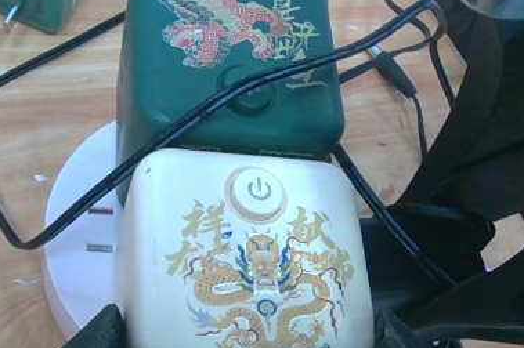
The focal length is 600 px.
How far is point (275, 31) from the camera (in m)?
0.159
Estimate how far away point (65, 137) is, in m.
0.227
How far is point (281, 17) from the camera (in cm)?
16.2
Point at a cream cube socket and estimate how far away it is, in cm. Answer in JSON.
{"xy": [244, 294], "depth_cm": 13.1}
